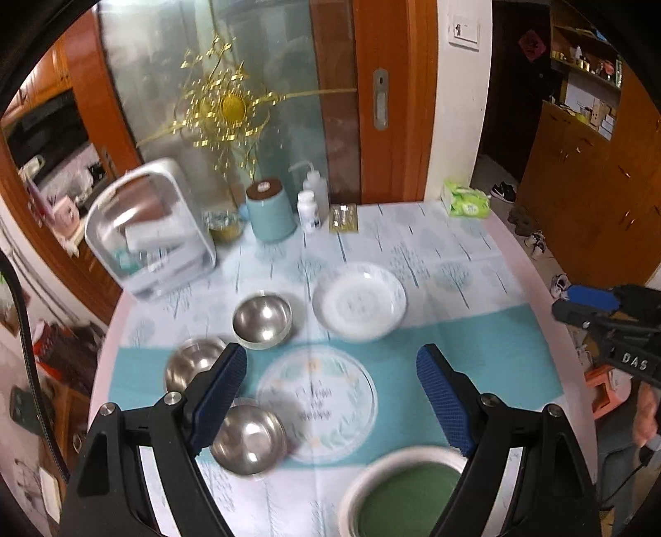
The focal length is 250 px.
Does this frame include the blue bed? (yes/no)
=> No.
What's the camera depth reading for the flat patterned plate? I need it in cm.
=> 38.6
Is there a green tissue pack in this image? (yes/no)
=> Yes.
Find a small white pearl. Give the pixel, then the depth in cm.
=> Not in view.
How wide must the gripper open to fit around the flat packet at (344, 219)? I need it in cm.
=> 7.5
